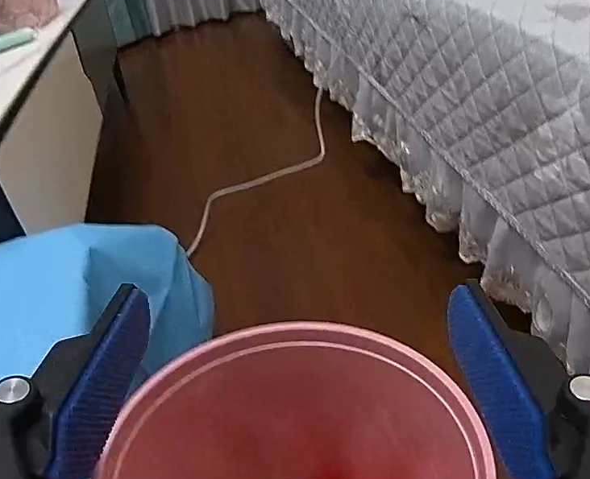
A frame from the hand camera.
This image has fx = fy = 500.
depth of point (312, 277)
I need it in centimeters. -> Estimated at 80.4 cm.
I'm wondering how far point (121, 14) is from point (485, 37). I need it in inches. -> About 75.2 in.
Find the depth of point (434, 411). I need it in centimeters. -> Estimated at 31.6 cm.
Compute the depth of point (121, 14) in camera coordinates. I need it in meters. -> Somewhere near 1.917 m.
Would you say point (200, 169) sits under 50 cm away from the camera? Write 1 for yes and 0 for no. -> 0
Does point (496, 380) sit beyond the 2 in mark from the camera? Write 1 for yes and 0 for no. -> 1
